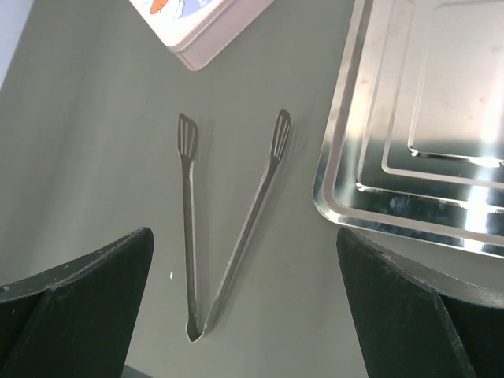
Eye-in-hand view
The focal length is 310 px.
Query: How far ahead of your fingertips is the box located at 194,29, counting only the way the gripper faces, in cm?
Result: around 33.2 centimeters
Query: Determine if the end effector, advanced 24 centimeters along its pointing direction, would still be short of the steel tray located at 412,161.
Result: no
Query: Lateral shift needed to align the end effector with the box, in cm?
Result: 6.8 centimeters to the left
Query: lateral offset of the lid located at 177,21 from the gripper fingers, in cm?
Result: 9.4 centimeters to the left
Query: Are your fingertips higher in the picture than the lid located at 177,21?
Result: no
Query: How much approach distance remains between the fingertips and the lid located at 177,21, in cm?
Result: around 35.2 centimeters
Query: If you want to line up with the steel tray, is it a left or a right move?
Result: right
